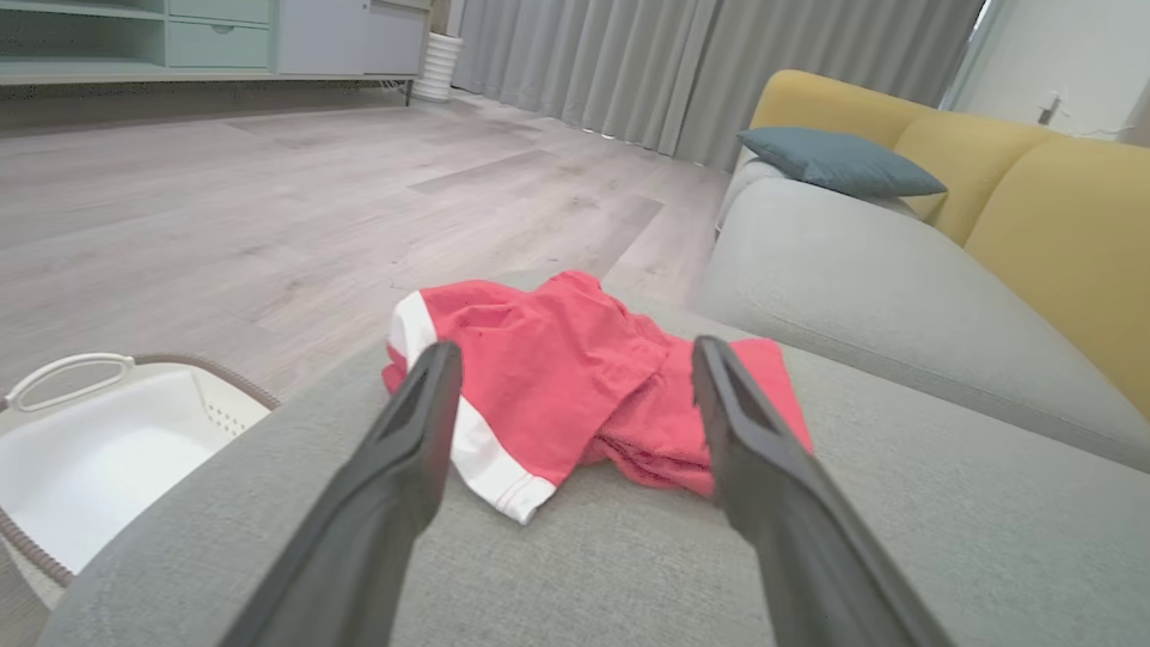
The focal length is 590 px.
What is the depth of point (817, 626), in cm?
6.0
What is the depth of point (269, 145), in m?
1.915
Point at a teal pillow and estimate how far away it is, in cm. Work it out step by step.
Pixel: (830, 159)
Edges: (741, 132), (944, 192)
Apparent span = √((944 - 741)² + (192 - 132)²) = 212 px
Physical span ≈ 63.6 cm
Distance from the camera = focal length · physical span / apparent span = 590 · 63.6 / 212 = 177.0 cm
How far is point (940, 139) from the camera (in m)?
2.022
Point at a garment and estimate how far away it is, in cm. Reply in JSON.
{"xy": [575, 368], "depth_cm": 32.4}
